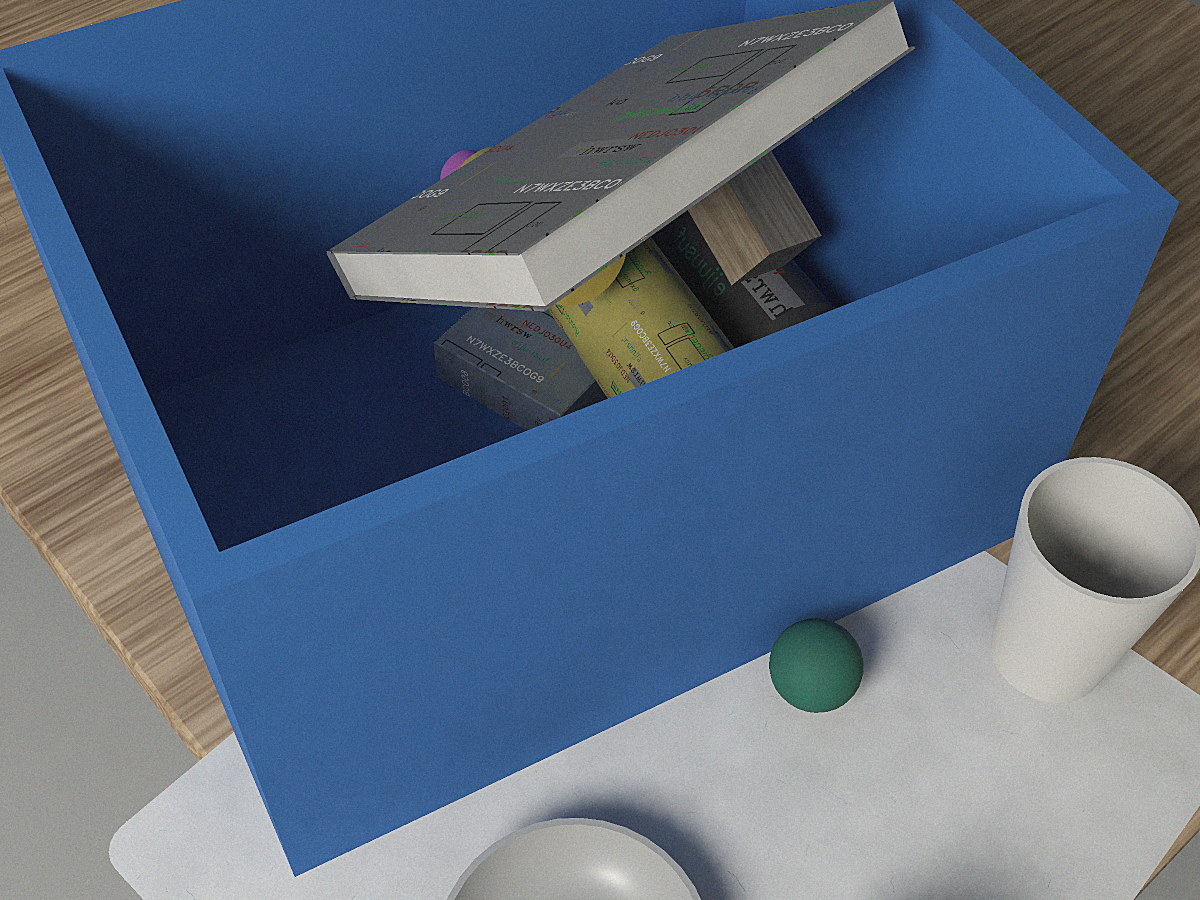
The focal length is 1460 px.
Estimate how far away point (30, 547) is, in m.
1.603
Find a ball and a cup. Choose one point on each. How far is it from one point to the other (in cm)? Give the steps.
Ball: at (816, 665), depth ≈ 64.7 cm
Cup: at (1100, 551), depth ≈ 67.4 cm
Gap in the image plane ≈ 14.4 cm
Depth gap = 67.4 - 64.7 = 2.7 cm
Distance = √(gap in the image plane² + depth gap²) = √(14.4² + 2.7²) = 14.7 cm
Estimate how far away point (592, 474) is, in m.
0.509
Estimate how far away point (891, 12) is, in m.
0.614
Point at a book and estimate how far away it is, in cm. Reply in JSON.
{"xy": [617, 161], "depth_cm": 56.5}
